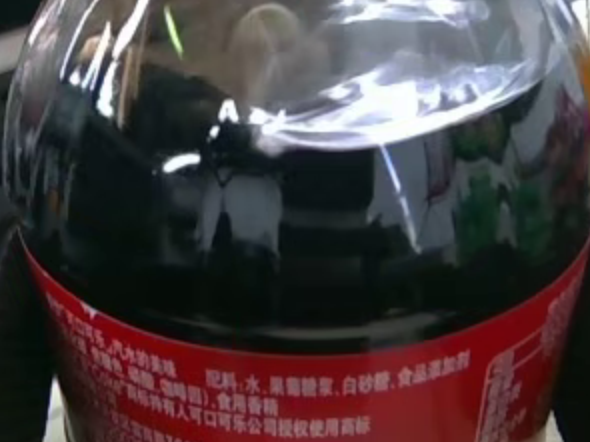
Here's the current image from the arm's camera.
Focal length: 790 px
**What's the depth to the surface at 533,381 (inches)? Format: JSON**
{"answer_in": 2.8}

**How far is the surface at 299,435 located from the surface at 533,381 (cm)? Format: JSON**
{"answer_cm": 2.1}

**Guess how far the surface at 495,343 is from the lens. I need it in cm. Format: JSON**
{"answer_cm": 6.5}

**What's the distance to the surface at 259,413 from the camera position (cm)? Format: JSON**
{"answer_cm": 6.2}

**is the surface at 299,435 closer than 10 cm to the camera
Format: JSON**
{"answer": true}

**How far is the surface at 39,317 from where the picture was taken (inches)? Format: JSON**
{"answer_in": 3.0}

